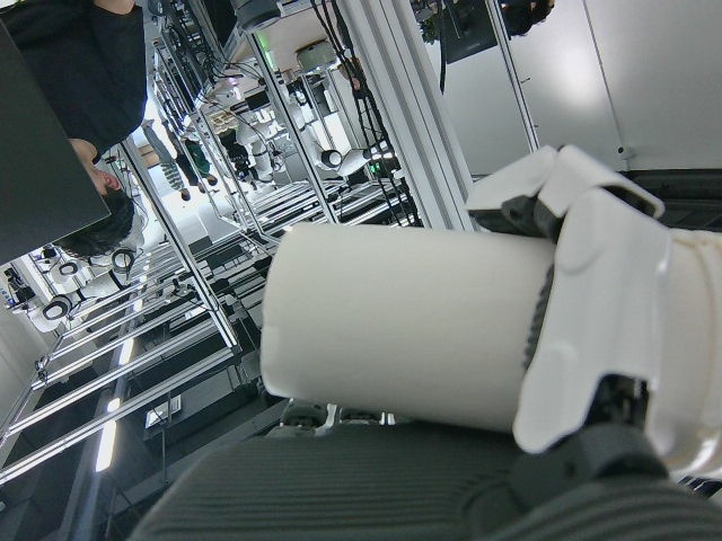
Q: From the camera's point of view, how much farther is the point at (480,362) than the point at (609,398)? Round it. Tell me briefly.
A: Looks like 0.03 m.
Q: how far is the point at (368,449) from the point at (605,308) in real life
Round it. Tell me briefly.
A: The distance is about 0.05 m.
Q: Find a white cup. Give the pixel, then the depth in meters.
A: (396,327), 0.12 m
